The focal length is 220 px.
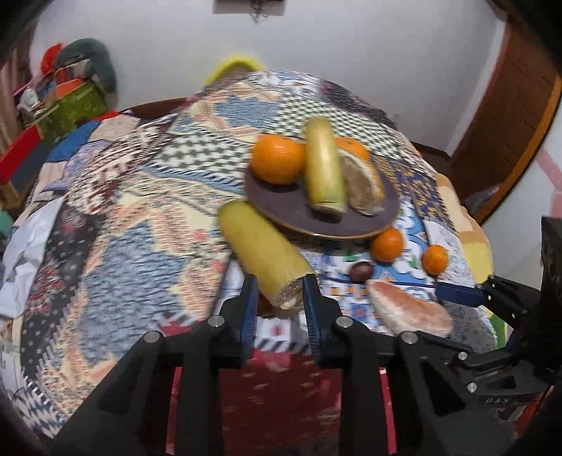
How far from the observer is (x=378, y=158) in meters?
0.343

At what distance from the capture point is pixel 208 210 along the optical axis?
209 mm

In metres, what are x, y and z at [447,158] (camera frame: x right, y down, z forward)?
(1.756, -0.722, 1.704)

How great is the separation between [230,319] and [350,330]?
4.8 cm

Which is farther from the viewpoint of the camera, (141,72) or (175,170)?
(141,72)

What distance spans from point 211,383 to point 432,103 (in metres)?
2.123

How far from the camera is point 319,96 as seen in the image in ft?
1.564

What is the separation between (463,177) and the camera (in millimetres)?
1451

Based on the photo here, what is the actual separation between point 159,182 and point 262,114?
0.265 m

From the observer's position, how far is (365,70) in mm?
1124

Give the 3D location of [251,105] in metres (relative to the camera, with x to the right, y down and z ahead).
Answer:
(-0.064, -0.258, 0.405)

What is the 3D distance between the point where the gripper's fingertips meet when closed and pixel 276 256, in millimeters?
26

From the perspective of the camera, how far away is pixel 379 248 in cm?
19.2

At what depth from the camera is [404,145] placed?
438 mm

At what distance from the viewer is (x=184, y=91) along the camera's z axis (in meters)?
1.119

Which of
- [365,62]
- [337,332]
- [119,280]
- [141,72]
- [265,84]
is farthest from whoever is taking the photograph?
[365,62]

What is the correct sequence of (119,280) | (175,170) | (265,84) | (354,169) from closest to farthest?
(119,280)
(354,169)
(175,170)
(265,84)

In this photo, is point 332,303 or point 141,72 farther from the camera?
point 141,72

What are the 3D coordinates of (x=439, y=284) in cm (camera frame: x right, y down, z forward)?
(15.2, 5.6, 16.2)

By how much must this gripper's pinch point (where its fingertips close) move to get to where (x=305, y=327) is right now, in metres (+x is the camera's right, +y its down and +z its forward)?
(0.018, 0.042, 0.021)

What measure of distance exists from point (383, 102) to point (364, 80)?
0.882ft

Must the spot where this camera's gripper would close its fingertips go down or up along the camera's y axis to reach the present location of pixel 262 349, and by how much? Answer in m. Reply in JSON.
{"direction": "down", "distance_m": 0.053}

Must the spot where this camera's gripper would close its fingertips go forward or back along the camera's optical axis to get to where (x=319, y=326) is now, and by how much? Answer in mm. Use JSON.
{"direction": "back", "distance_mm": 55}

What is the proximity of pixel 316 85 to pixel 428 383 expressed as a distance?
645 millimetres

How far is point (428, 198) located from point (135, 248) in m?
0.398

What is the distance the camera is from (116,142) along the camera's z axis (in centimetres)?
25.9
